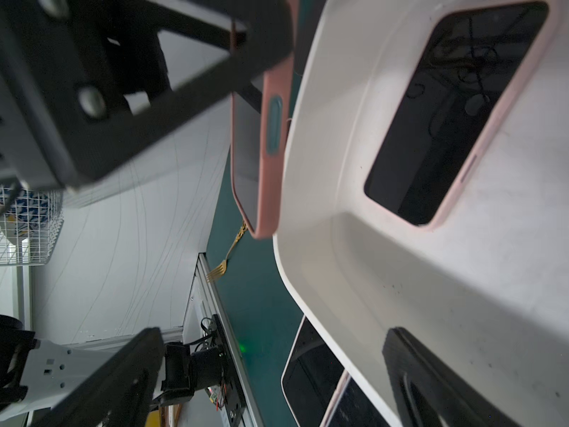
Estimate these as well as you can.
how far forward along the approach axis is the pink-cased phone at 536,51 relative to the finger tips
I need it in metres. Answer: About 0.108 m
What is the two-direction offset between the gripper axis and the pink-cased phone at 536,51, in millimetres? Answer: 162 mm right / 103 mm up
